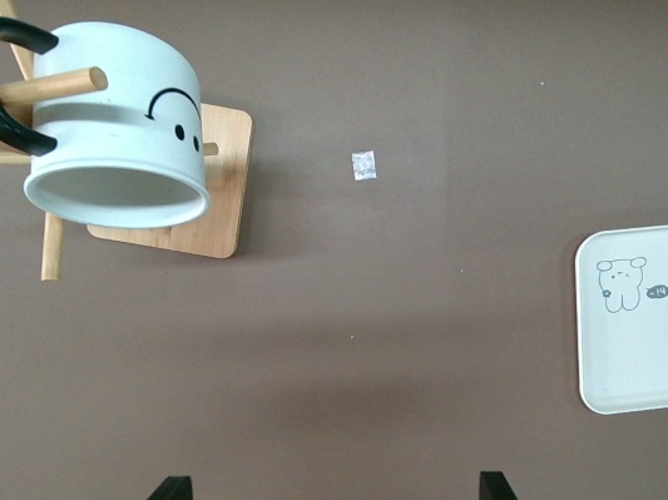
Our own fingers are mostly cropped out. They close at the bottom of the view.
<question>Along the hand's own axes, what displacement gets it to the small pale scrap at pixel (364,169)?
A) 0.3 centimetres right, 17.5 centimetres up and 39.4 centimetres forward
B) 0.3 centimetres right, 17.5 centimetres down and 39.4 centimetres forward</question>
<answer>A</answer>
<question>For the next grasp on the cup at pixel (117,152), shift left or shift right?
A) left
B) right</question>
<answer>A</answer>
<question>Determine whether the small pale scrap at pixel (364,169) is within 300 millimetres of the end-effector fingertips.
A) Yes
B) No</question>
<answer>B</answer>
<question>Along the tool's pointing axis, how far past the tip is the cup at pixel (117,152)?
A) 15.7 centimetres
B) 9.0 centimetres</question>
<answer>B</answer>
